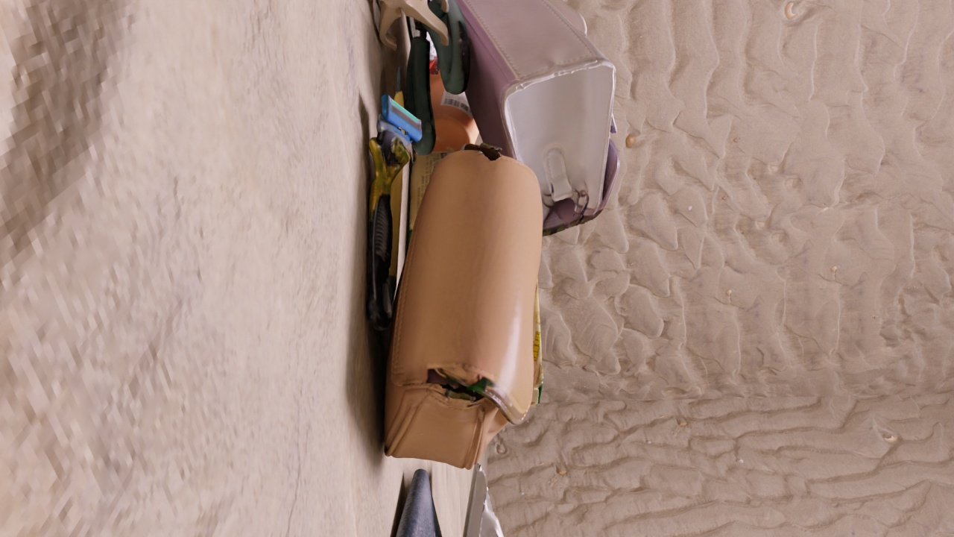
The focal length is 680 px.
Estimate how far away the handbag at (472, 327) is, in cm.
45.8
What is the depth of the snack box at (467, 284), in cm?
61.4
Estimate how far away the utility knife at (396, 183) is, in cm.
48.3
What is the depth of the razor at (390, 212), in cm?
42.5
